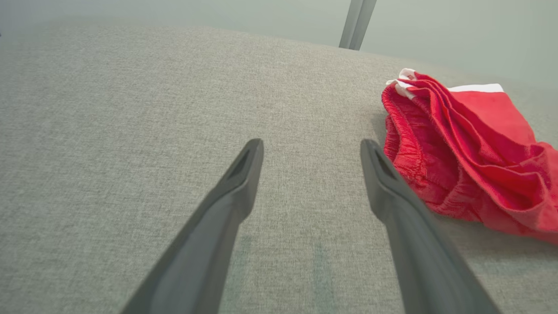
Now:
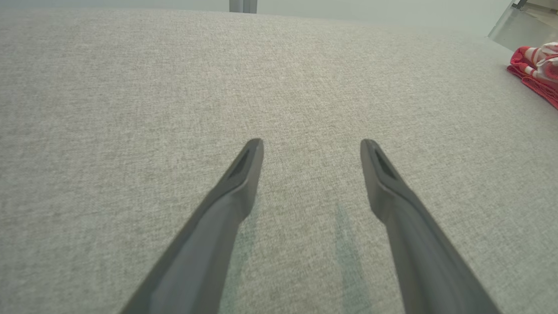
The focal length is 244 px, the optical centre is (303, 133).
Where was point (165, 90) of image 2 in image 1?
[332, 98]
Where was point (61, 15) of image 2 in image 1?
[259, 40]
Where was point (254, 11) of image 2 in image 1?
[357, 48]
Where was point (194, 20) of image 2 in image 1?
[338, 55]
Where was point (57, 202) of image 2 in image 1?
[291, 145]
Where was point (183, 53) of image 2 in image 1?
[337, 76]
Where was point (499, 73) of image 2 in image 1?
out of view
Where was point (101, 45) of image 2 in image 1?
[289, 64]
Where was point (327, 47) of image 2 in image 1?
hidden
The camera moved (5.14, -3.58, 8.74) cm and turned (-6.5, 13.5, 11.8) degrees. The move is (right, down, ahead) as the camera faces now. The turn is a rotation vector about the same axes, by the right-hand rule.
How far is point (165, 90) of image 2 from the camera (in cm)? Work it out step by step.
In image 1: (332, 98)
Lens distortion: small
Without the rotation = (332, 98) rotated by (6.5, -13.5, -11.8) degrees = (264, 70)
Shift in x = 264 − 165 = 99 px
Pixels from centre = 264 − 303 = -39 px
Depth = (focal length × move right − pixels from centre × move ahead) / shift = (244 × 5.14 − (-39) × 8.74) / 99 = (1254.16 − (-340.86)) / 99 = 1595.02 / 99 = 16.1 cm
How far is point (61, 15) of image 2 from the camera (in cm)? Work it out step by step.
In image 1: (259, 40)
Lens distortion: too large to triangulate
Depth ≈ 20.1 cm
